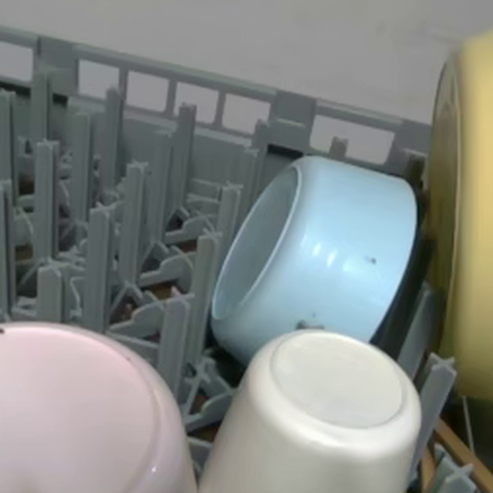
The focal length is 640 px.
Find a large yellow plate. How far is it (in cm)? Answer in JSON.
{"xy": [474, 219], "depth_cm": 24.2}
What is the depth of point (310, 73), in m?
0.578
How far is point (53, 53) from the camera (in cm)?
49.3
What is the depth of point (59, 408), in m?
0.187
